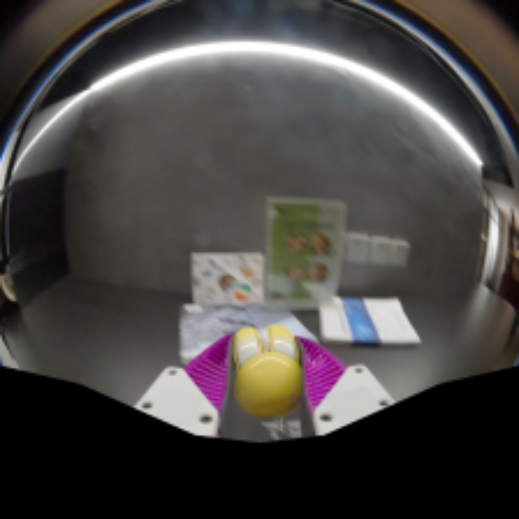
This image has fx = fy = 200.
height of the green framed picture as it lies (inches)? 12.4 inches.
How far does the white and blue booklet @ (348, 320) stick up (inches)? 1.2 inches.
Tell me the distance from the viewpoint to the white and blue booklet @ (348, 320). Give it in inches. 19.8 inches.
